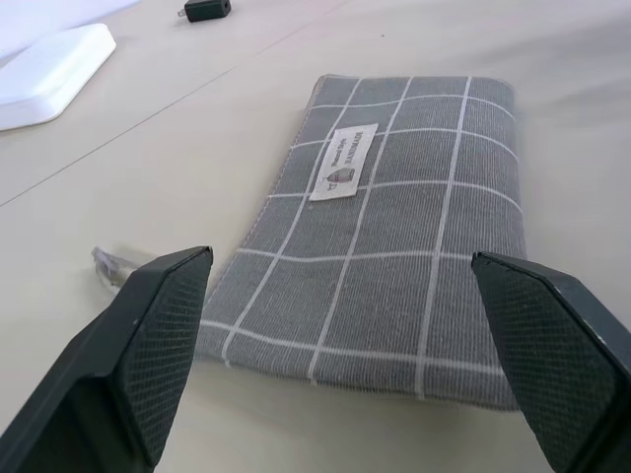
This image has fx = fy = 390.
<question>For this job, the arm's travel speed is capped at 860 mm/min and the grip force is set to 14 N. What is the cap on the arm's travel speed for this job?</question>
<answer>The arm's travel speed is capped at 860 mm/min.</answer>
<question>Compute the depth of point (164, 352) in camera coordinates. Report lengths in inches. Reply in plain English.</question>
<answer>The scene depth at point (164, 352) is 2.7 in.</answer>
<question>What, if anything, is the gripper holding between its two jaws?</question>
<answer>The gripper isn't holding anything; its jaws are open and empty.</answer>
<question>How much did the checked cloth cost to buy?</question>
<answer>Can't tell from the photo</answer>
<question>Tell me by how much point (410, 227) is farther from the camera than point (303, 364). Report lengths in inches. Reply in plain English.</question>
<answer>Point (410, 227) is more remote from the camera than point (303, 364) by 1.2 in.</answer>
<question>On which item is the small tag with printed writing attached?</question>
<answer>On the grey checked cloth</answer>
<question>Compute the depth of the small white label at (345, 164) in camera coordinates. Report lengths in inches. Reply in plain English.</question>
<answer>The depth of the small white label at (345, 164) is 8.0 in.</answer>
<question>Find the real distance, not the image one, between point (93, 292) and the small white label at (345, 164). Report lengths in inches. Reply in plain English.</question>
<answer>The straight-line distance between point (93, 292) and the small white label at (345, 164) is 5.7 in.</answer>
